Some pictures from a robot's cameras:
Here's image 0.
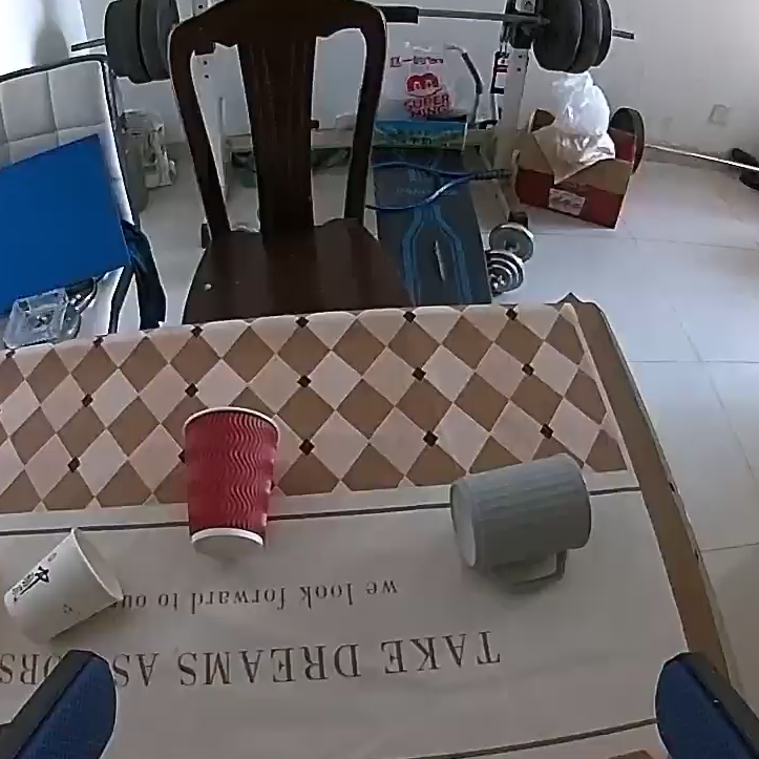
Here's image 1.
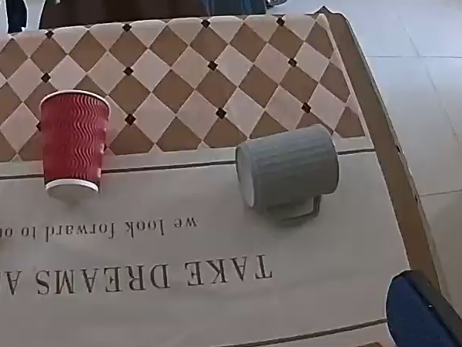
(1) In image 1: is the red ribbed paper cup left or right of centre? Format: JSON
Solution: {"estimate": "left"}
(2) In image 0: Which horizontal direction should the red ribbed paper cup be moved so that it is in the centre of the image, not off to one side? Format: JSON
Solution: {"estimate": "right"}
